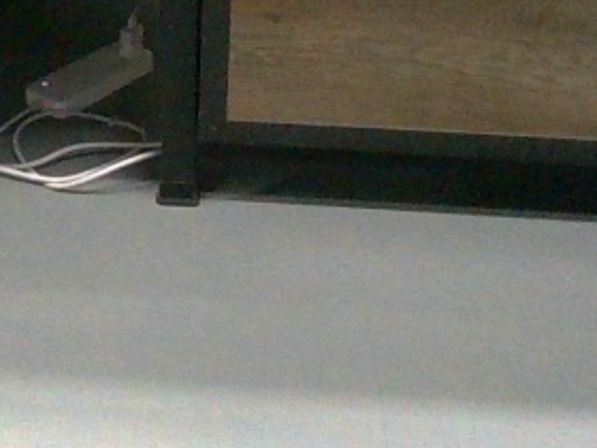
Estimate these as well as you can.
<question>camera to pixel 173,99 distance pls
Use cm.</question>
<answer>About 92.4 cm.</answer>
<question>How much distance separates the camera from pixel 265,20 in cm?</question>
<answer>About 87.3 cm.</answer>
<question>please estimate depth for pixel 561,18
Use cm.</question>
<answer>About 88.3 cm.</answer>
<question>I want to know how far pixel 325,13 is from the camera. Use cm.</question>
<answer>About 87.1 cm.</answer>
<question>What distance is pixel 248,9 from the camera at in cm?</question>
<answer>About 86.5 cm.</answer>
<question>Looking at this photo, what's the depth of pixel 418,20 in cm?</question>
<answer>About 87.9 cm.</answer>
